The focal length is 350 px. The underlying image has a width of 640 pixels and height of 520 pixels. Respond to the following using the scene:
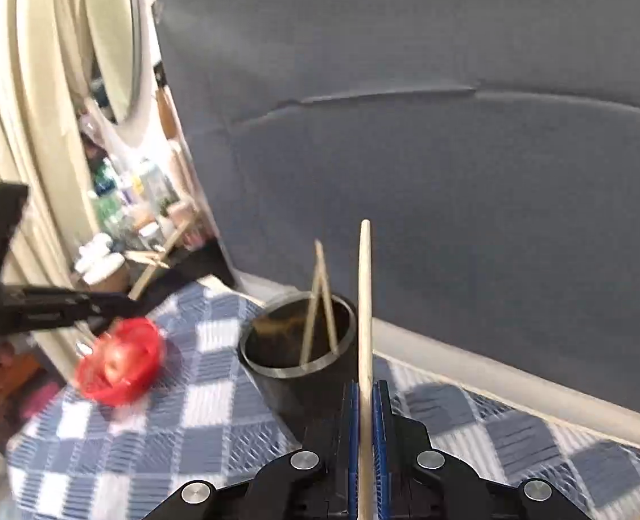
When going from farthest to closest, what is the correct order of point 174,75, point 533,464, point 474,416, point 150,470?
point 174,75 > point 150,470 > point 474,416 > point 533,464

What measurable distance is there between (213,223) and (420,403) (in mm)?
574

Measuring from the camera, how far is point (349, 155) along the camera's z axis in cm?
37.5

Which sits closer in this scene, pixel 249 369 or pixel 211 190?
pixel 249 369

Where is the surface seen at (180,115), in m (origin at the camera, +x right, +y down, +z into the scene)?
(-0.282, -0.292, 0.618)

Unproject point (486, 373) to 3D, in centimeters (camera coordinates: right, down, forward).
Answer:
(20.1, 13.5, 37.3)

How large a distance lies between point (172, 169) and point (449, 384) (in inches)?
26.62

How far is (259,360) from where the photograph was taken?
0.300 metres

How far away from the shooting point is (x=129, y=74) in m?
0.921

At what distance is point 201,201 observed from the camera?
2.386 ft

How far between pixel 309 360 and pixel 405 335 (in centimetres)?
18.7

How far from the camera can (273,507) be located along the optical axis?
0.059m

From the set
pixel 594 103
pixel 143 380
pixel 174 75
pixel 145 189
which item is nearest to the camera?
pixel 594 103

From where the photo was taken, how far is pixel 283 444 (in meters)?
0.359

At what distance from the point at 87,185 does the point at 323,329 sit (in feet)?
3.846

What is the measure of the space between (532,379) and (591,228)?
0.207 meters

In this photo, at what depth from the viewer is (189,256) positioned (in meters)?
0.732

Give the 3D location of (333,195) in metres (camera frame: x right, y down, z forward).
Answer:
(0.016, -0.079, 0.429)

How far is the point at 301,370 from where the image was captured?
245 millimetres

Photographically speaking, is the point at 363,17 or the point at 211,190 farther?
the point at 211,190

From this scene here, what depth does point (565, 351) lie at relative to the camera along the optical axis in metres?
0.289

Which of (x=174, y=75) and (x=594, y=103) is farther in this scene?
(x=174, y=75)

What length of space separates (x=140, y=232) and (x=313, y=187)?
60.8 centimetres
